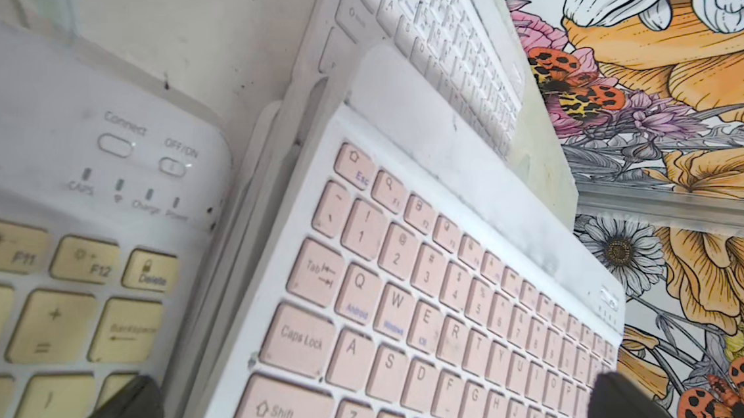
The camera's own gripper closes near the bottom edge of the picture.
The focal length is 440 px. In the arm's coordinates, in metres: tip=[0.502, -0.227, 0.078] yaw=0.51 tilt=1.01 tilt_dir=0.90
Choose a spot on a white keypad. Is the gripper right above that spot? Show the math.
White keypad: pixel (433, 10)
Going straight down, the gripper lands at: (251, 339)
Gap right in the image ≈ 0.144 m
Gap up in the image ≈ 0.100 m
Image right, in the arm's axes = (cos(yaw), sin(yaw)) = (cos(0.51), sin(0.51)) = (0.873, 0.488)
Image up, in the arm's axes = (-sin(yaw), cos(yaw)) = (-0.488, 0.873)
Move = gap right * image right + gap up * image up = 0.144 * (0.873, 0.488) + 0.100 * (-0.488, 0.873) = (0.077, 0.158) m
Target = tip + move = (0.502, -0.227) + (0.077, 0.158) = (0.579, -0.069) m
Length of the move = sqrt(0.077^2 + 0.158^2) = 0.176 m
Lined up (within 0.02 m)? 0.176 >= 0.02, so no
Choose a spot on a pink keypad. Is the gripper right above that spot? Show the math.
Pink keypad: pixel (448, 351)
Going straight down, the gripper lands at: (251, 339)
Gap right in the image ≈ 0.086 m
Gap up in the image ≈ -0.040 m
Image right, in the arm's axes = (cos(yaw), sin(yaw)) = (cos(0.51), sin(0.51)) = (0.873, 0.488)
Image up, in the arm's axes = (-sin(yaw), cos(yaw)) = (-0.488, 0.873)
Move = gap right * image right + gap up * image up = 0.086 * (0.873, 0.488) + (-0.040) * (-0.488, 0.873) = (0.095, 0.007) m
Target = tip + move = (0.502, -0.227) + (0.095, 0.007) = (0.597, -0.220) m
Length of the move = sqrt(0.095^2 + 0.007^2) = 0.095 m
Lined up (within 0.02 m)? 0.095 >= 0.02, so no
